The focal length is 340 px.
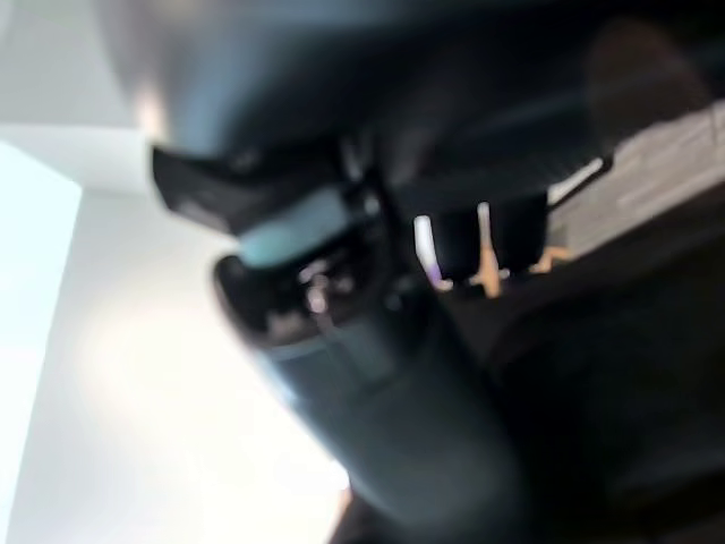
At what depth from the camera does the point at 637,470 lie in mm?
78

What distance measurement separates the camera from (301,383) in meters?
0.071

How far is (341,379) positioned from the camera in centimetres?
7.0

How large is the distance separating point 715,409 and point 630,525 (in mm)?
32

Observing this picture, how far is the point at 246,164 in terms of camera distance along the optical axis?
6.3 cm

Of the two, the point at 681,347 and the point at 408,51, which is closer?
the point at 408,51

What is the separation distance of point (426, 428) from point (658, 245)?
8.5 centimetres

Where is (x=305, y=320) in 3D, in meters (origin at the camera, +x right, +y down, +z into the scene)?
(-0.011, 0.007, 0.069)

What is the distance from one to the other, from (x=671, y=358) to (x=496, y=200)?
5.7cm

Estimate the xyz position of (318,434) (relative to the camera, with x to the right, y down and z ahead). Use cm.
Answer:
(-1.0, 3.4, 7.7)

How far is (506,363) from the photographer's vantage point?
9.6cm

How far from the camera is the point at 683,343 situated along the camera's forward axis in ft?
0.272

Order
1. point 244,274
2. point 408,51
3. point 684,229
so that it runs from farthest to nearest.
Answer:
point 684,229, point 244,274, point 408,51

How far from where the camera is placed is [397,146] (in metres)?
0.063

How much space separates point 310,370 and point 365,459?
2.6cm

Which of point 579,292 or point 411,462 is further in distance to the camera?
point 579,292

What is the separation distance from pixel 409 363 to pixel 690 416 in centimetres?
6.6

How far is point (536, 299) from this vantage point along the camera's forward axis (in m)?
0.106

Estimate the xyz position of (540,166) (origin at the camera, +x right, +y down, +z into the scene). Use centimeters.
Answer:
(3.4, -2.3, 6.6)

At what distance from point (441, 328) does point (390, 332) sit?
0.014 m

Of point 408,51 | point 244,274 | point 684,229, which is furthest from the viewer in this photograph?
point 684,229

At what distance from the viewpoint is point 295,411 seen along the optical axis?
75mm

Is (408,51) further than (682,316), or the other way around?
(682,316)
